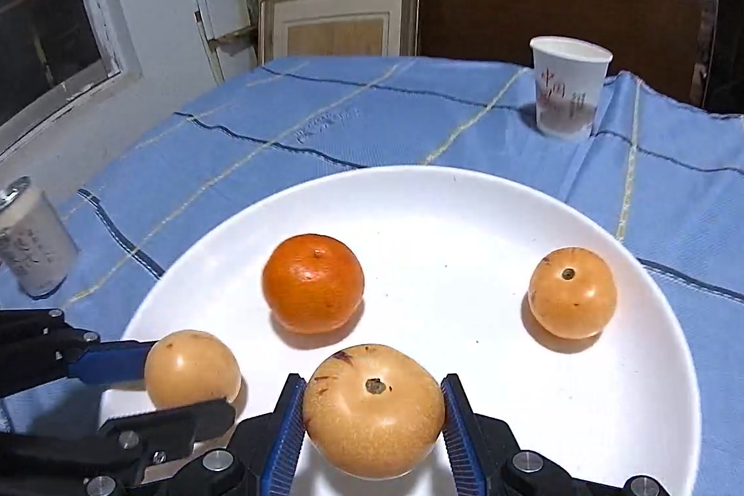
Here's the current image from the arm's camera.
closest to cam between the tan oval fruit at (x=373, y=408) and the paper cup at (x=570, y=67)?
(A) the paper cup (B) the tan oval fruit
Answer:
(B) the tan oval fruit
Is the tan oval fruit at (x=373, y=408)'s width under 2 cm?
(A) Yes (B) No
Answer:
(B) No
